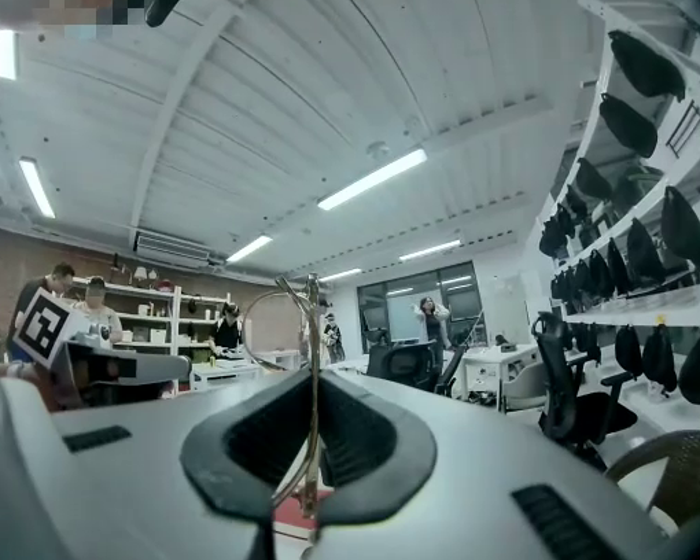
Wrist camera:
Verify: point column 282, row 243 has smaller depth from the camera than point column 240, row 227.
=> no
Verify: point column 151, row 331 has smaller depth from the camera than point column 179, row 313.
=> yes
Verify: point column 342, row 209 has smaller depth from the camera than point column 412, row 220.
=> yes
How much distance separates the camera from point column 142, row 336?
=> approximately 7.3 ft
